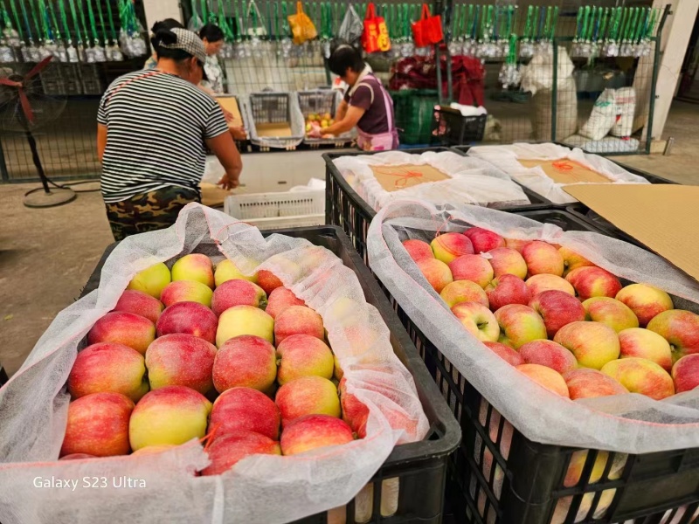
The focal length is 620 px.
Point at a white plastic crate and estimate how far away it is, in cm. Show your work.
Location: (278, 209)
Edge pixels: (224, 209), (324, 209)
Apparent size = 324 - 224 = 100 px
Actual size ≈ 43.1 cm
Depth = focal length * actual size / apparent size = 620 * 43.1 / 100 = 267.2 cm
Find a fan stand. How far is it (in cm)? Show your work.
Location: (44, 191)
Edge pixels: (19, 113), (52, 206)
Apparent size = sqrt((52 - 19)^2 + (206 - 113)^2) = 99 px
Actual size ≈ 66.8 cm
Depth = focal length * actual size / apparent size = 620 * 66.8 / 99 = 418.3 cm
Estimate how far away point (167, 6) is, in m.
4.404
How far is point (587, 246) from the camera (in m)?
1.636
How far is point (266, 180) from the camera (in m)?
3.959
